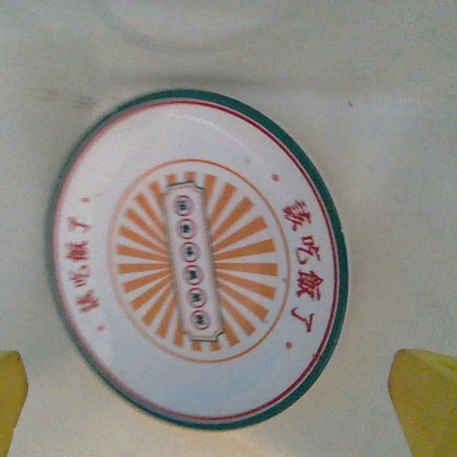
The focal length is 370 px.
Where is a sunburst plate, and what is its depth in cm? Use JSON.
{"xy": [201, 257], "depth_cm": 20.3}
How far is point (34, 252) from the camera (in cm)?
28.2
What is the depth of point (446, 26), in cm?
15.2
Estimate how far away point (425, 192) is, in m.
0.162
